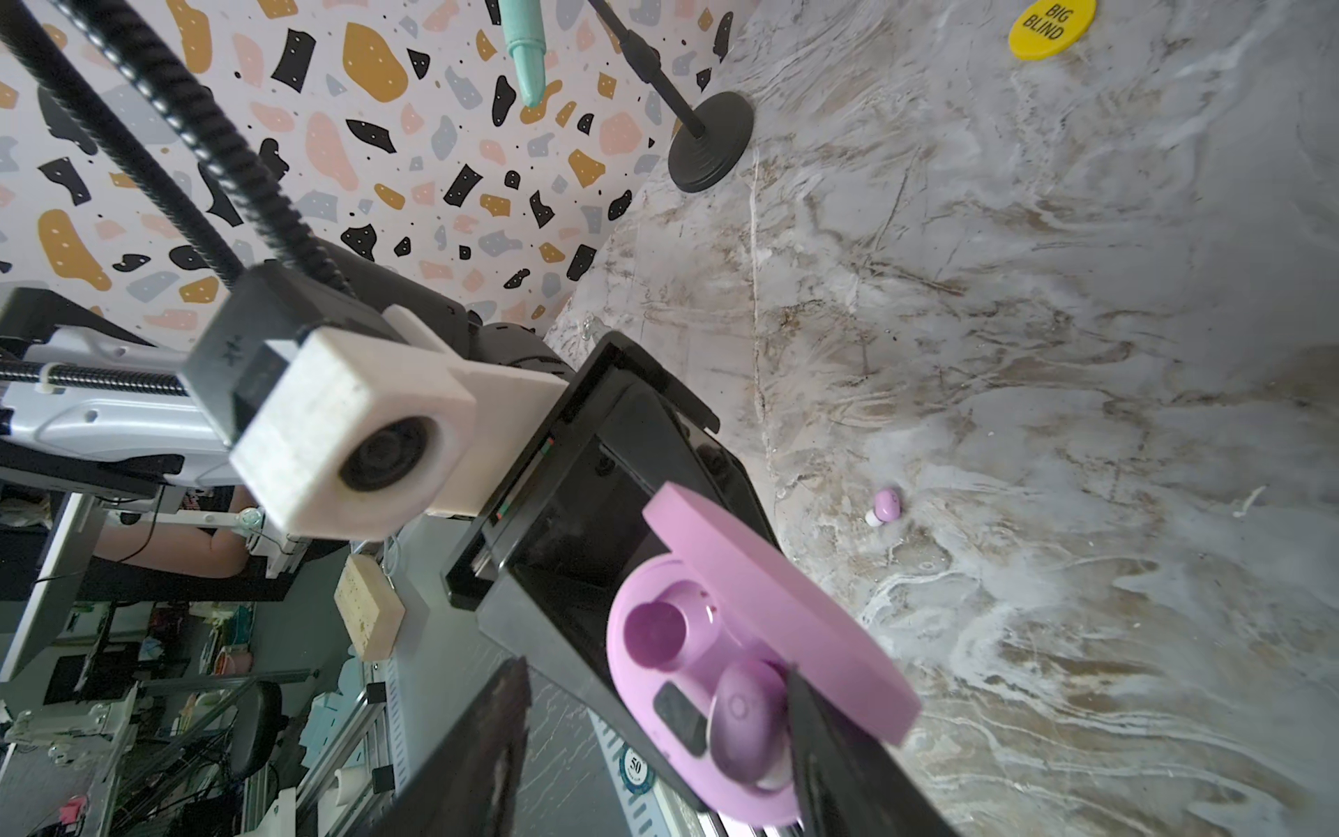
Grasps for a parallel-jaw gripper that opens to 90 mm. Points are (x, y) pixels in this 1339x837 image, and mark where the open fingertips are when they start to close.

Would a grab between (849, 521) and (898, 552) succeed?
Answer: No

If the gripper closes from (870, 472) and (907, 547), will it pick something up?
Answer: Yes

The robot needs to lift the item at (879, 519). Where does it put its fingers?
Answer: [[862, 498], [912, 529]]

